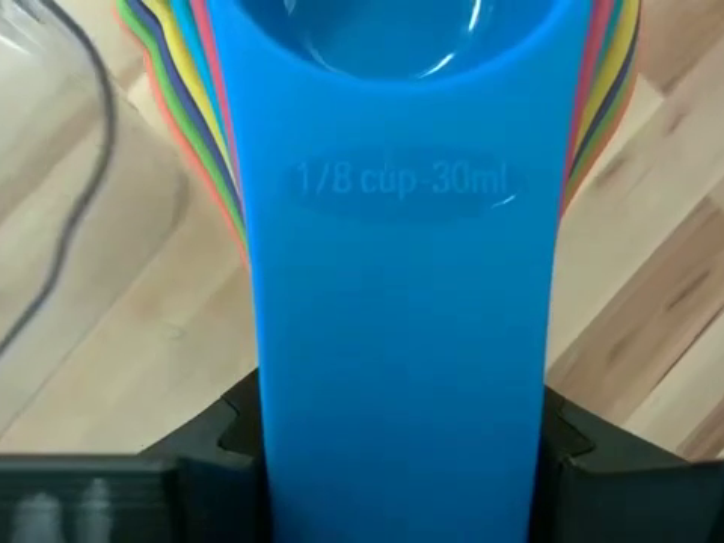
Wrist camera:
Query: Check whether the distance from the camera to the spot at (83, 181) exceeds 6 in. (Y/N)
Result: Y
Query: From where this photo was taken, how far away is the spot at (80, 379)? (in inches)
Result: 8.2 in
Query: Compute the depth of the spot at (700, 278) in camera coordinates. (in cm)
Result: 23.3 cm
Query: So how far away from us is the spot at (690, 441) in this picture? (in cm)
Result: 23.3 cm
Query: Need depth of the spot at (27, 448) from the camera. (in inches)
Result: 8.1 in
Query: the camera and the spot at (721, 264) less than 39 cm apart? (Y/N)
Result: Y
